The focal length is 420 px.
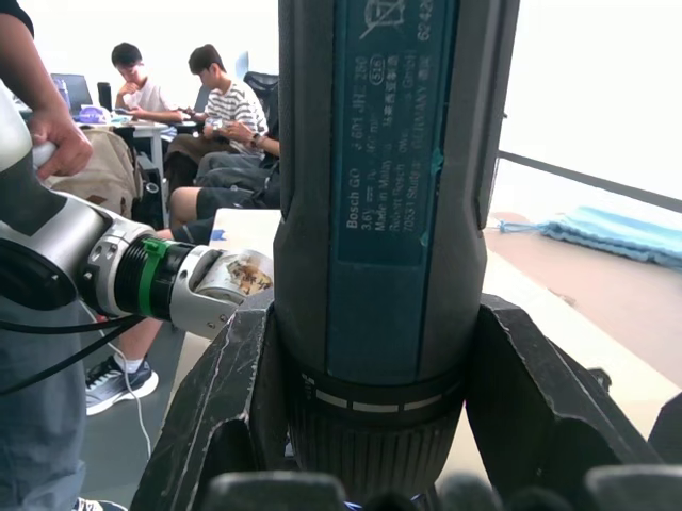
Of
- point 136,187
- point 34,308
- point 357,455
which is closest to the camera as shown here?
point 357,455

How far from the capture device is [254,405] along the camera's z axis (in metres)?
0.060

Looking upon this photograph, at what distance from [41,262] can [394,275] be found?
265 mm

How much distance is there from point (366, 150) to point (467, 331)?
0.120 feet

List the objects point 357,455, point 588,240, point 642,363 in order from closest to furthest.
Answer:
1. point 357,455
2. point 642,363
3. point 588,240

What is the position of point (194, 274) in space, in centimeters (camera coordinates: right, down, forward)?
(-9.4, 1.4, 26.8)

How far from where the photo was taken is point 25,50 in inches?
25.26

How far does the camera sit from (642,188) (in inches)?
36.61

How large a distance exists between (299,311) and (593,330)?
0.412 m

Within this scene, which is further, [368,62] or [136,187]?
[136,187]

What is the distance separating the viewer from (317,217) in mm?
65

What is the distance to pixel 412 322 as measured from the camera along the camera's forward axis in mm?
68

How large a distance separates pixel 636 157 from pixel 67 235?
1.117 metres

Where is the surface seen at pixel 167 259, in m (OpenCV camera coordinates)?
(-0.112, 0.005, 0.271)

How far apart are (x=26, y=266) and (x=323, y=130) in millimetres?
265

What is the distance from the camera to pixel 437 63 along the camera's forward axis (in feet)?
0.189

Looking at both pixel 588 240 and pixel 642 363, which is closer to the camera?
pixel 642 363

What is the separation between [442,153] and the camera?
61 millimetres

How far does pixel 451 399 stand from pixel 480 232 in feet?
0.107

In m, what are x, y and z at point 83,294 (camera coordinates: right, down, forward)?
(-0.168, 0.028, 0.272)

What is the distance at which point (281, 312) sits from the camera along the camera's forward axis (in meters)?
0.076

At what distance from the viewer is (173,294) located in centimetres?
26.6

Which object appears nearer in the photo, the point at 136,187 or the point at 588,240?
the point at 588,240
